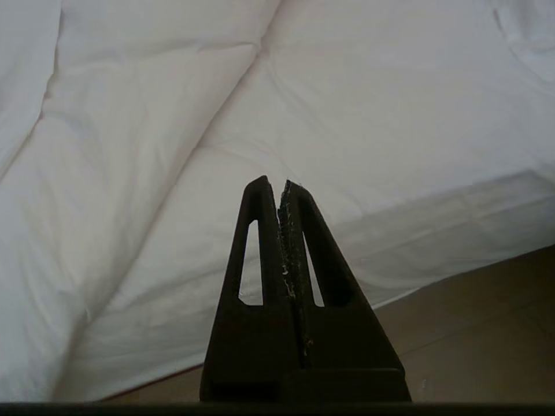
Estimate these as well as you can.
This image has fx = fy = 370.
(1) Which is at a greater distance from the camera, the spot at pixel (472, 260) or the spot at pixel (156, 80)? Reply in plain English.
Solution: The spot at pixel (472, 260) is the more distant one.
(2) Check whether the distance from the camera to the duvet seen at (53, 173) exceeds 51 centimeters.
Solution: No
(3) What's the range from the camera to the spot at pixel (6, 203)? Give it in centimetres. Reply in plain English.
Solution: Approximately 37.1 centimeters.
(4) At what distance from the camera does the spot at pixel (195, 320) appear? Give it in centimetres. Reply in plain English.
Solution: I'd estimate 44.6 centimeters.
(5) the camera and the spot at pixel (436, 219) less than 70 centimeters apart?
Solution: Yes
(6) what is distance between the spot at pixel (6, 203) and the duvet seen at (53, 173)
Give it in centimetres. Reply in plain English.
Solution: Around 5.6 centimeters.
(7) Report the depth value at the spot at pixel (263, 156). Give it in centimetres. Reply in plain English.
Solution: About 44.2 centimeters.
